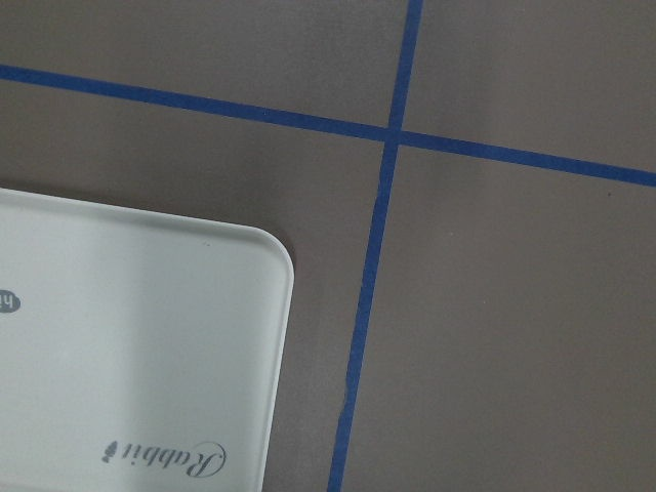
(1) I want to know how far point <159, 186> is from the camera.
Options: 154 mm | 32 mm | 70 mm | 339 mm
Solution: 339 mm
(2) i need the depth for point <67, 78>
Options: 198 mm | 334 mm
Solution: 334 mm
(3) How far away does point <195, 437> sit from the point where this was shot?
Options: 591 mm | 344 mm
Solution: 344 mm
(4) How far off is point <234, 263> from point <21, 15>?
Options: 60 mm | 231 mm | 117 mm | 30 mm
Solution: 231 mm
